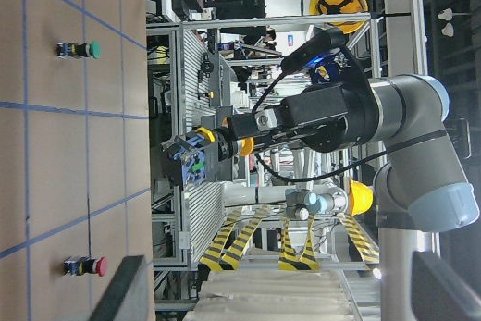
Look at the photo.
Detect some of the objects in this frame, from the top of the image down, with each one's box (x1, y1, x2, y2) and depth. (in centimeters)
1. green push button: [89, 41, 101, 59], 88.6 cm
2. red push button: [95, 257, 108, 277], 88.6 cm

